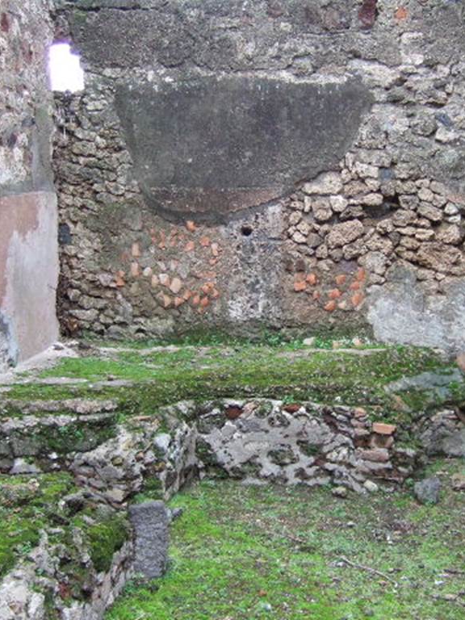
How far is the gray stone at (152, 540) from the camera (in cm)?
318.8
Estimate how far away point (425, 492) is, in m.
4.156
